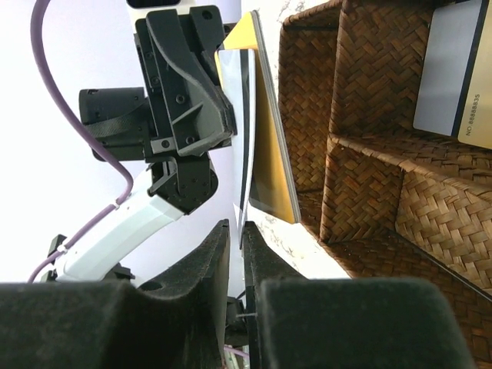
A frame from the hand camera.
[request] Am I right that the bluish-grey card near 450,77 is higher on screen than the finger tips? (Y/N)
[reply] Y.
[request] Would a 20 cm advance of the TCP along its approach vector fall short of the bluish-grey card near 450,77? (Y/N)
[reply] N.
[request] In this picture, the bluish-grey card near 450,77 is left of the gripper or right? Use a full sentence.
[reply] In the photo, the bluish-grey card near 450,77 is found to the right of the gripper.
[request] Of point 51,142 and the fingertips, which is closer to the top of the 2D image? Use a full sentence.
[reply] Point 51,142 is closer to the top edge than the fingertips.
